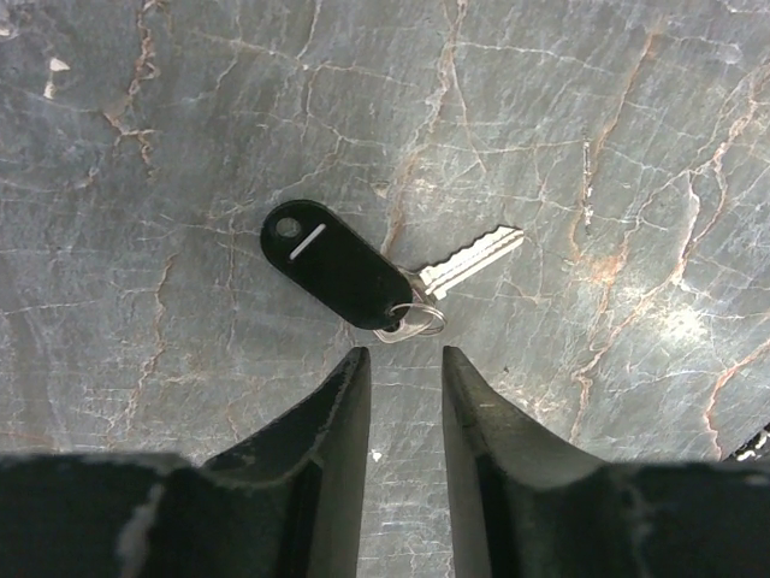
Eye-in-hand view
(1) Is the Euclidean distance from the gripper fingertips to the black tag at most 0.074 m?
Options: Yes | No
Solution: Yes
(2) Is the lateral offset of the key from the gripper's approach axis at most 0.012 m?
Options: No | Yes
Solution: No
